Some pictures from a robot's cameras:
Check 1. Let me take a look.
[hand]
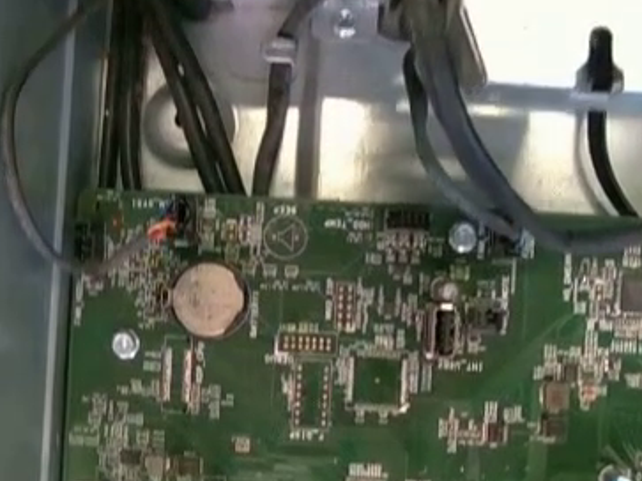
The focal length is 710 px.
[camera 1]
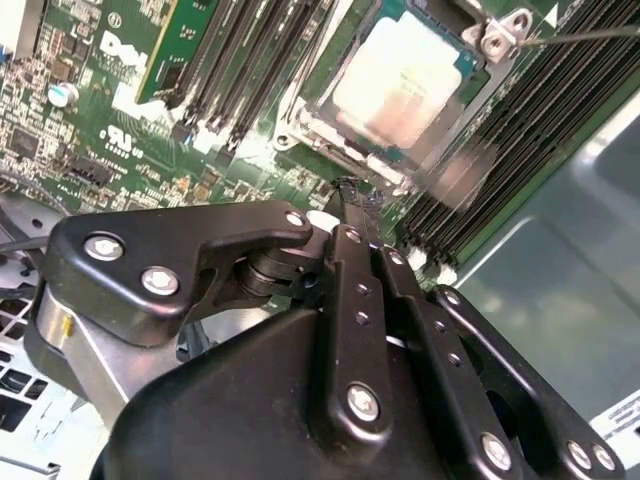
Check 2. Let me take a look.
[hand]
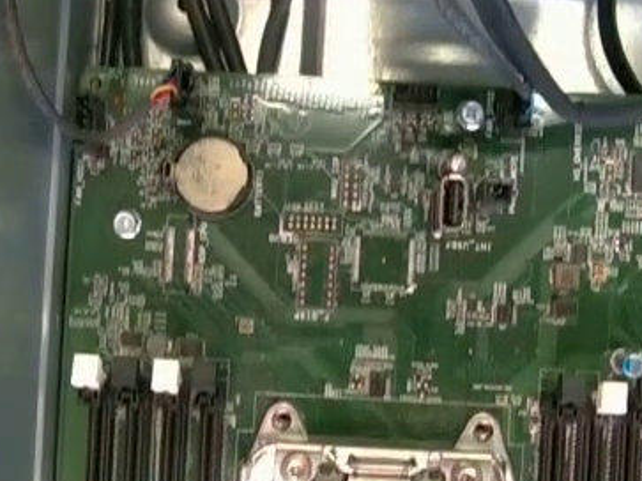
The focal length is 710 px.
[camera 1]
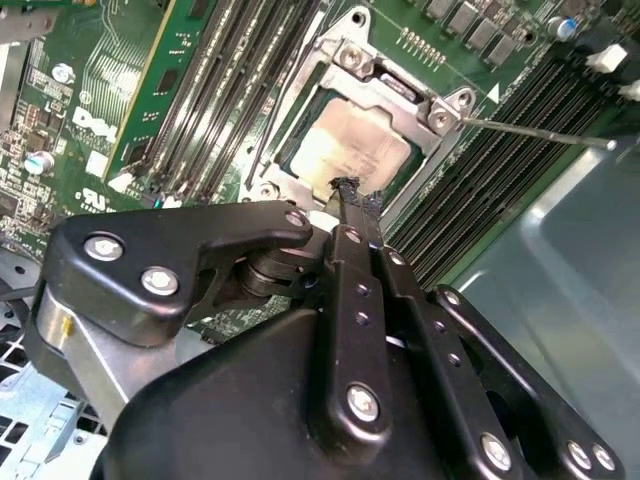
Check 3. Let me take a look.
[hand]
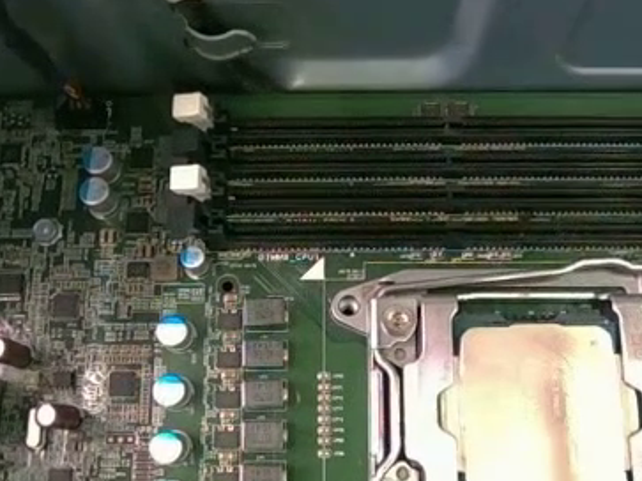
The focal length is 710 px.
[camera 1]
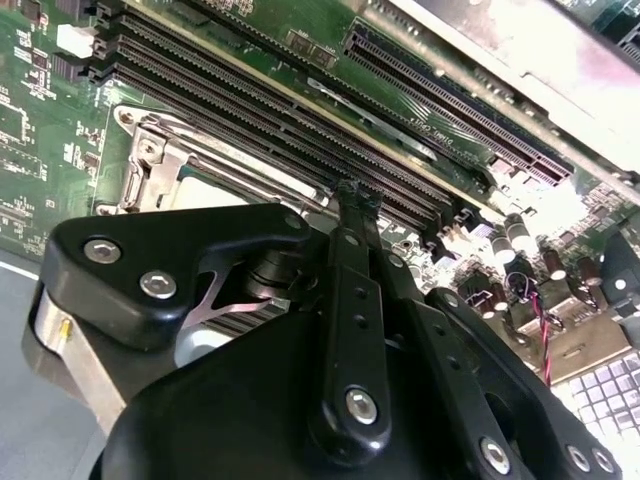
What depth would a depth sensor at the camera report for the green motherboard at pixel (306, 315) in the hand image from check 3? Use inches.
7.2 inches
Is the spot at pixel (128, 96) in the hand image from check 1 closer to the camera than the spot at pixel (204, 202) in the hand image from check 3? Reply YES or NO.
NO
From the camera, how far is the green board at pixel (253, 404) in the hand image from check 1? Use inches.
7.8 inches
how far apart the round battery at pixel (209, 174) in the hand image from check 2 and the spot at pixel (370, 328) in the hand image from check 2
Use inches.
2.4 inches
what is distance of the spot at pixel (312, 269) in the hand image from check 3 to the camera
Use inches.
7.4 inches
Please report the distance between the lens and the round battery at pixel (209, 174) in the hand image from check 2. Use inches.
7.6 inches
